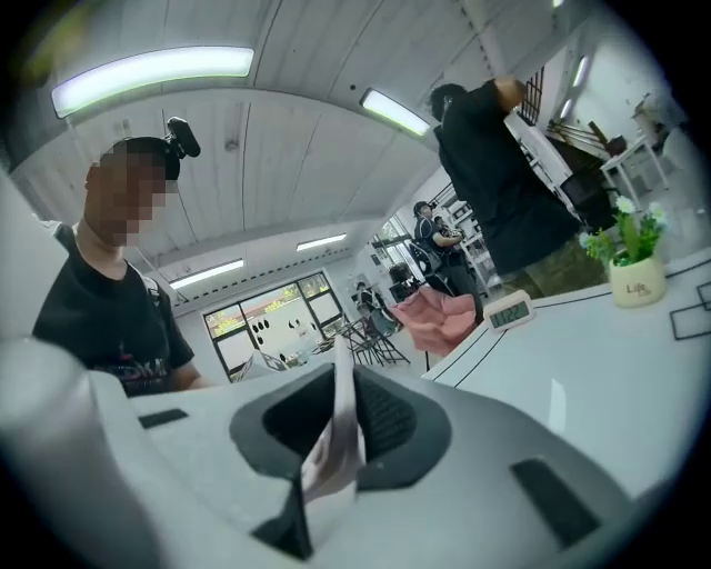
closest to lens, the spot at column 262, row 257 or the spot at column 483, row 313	the spot at column 483, row 313
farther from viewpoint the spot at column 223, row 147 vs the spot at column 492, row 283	the spot at column 492, row 283
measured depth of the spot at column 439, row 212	9.3 feet
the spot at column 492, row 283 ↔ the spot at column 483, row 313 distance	9.6 feet
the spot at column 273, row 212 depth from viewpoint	7.6 feet
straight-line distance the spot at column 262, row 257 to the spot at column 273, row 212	4.1 feet
